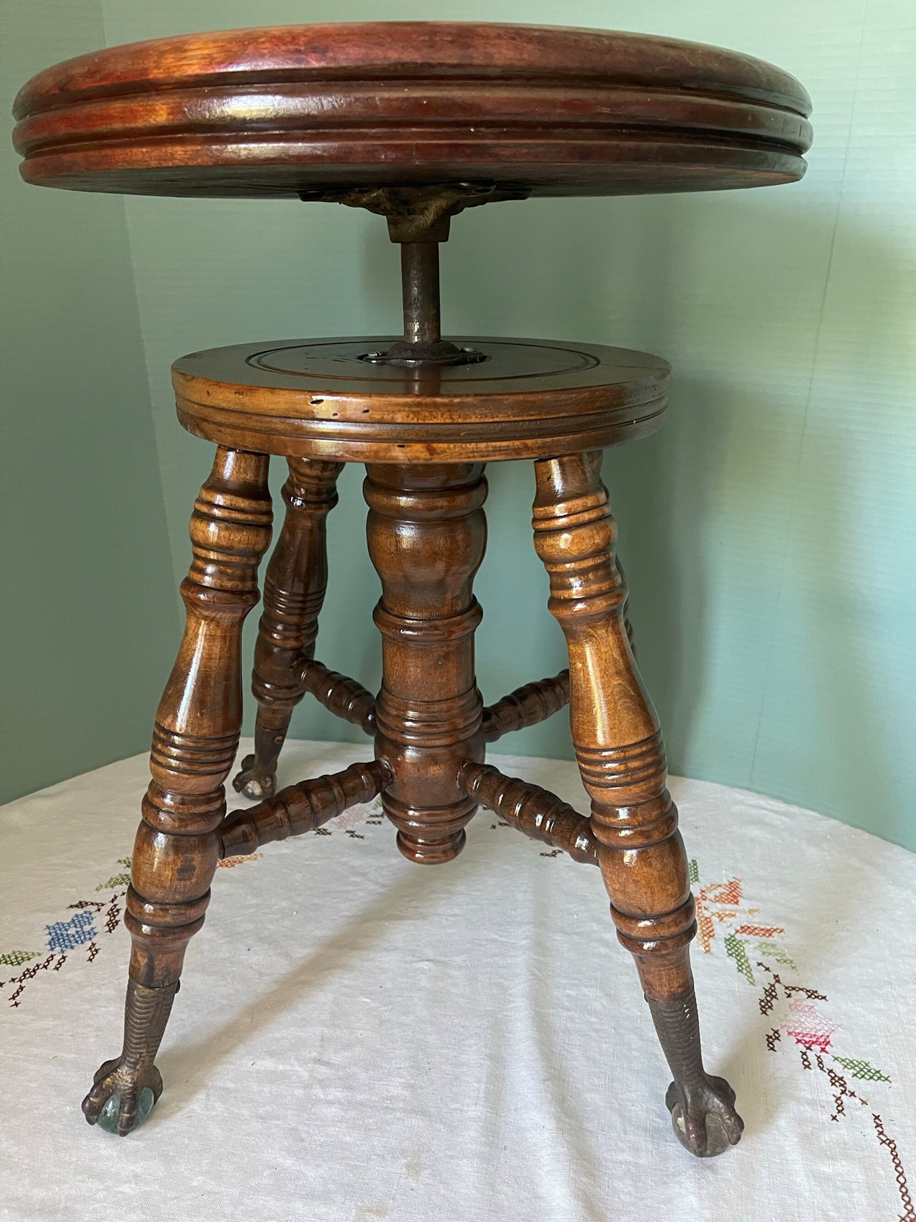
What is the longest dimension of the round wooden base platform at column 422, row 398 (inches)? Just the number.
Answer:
9.2
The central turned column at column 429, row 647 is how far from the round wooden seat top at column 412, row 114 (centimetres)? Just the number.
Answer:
35.2
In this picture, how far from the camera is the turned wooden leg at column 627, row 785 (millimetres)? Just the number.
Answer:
747
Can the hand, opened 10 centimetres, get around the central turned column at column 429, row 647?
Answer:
Yep
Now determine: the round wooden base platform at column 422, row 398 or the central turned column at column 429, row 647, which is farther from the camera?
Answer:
central turned column
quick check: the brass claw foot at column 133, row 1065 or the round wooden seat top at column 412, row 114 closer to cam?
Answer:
round wooden seat top
